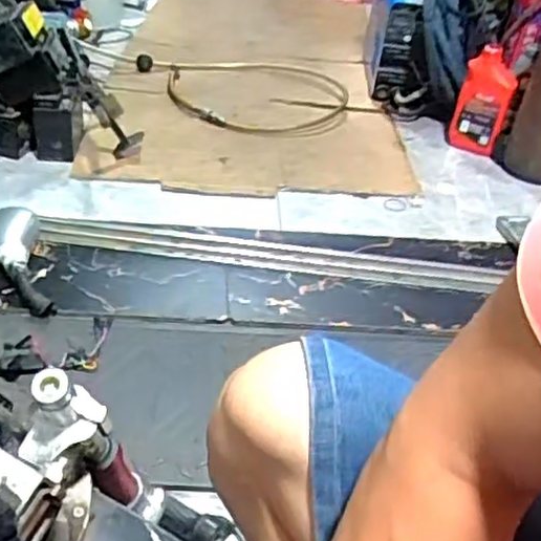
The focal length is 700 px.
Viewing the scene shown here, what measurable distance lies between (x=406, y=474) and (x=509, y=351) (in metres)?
0.085

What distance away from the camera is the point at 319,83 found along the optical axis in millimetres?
1925

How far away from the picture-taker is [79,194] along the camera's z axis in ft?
4.261

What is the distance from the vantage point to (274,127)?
1662mm

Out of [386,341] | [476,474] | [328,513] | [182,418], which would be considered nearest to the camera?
[476,474]

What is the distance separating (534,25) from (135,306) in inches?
47.27

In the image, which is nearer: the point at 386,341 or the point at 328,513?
the point at 328,513

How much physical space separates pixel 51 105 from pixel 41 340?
595 mm

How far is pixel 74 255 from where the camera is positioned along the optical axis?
1.169 meters

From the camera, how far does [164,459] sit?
3.019 ft

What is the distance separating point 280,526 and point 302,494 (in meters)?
0.036

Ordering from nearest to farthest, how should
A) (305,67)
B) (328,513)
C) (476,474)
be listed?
(476,474) < (328,513) < (305,67)

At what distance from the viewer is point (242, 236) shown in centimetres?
127.3

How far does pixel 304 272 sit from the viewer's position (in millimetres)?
1201

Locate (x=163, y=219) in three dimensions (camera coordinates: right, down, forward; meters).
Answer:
(-0.199, -0.094, 1.282)

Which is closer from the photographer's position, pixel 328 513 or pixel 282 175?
pixel 328 513

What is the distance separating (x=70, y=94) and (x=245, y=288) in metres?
0.586

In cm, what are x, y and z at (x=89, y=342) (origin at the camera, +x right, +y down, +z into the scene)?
(-26.7, 10.6, 100.7)

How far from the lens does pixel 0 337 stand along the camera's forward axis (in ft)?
3.235

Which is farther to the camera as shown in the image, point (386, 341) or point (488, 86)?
point (488, 86)

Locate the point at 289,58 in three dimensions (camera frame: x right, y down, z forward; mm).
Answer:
(54, -612, 2050)

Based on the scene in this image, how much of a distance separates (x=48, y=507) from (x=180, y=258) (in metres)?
0.809

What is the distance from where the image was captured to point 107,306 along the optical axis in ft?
3.505
